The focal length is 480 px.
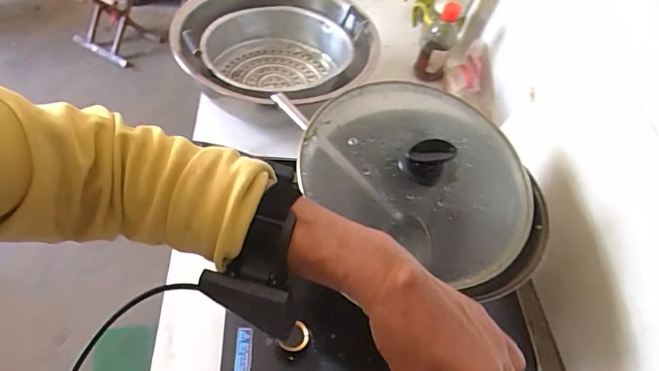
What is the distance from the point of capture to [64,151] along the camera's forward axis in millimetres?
274

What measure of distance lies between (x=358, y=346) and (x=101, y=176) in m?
0.463

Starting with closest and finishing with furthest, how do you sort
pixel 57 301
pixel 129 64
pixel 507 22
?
pixel 507 22, pixel 57 301, pixel 129 64

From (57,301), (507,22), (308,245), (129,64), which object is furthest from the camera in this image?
(129,64)

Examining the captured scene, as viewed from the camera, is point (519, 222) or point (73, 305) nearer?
point (519, 222)

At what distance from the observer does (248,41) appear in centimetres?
101.0

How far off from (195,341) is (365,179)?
0.309 m

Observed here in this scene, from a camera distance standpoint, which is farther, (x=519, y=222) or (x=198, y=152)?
(x=519, y=222)

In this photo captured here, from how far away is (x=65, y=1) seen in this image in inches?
84.33

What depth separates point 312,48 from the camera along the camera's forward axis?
103.5 cm

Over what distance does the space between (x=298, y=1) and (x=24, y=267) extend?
4.072ft

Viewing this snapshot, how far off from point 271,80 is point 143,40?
4.731 feet

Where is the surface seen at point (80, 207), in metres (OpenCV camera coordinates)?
(-0.169, 0.015, 0.308)

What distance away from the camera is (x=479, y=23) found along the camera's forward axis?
1076 mm

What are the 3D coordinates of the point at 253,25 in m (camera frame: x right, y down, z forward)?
(-0.161, -0.336, 0.998)

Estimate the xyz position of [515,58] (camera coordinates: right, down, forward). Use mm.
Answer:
(354, -246, 972)

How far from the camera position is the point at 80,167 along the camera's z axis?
286 millimetres

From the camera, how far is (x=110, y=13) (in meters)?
2.111

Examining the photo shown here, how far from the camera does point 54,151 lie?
27.1 cm

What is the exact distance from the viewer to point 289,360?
2.086 feet

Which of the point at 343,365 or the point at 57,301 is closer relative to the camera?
the point at 343,365

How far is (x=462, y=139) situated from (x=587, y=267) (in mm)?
279

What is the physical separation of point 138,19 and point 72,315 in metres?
1.328
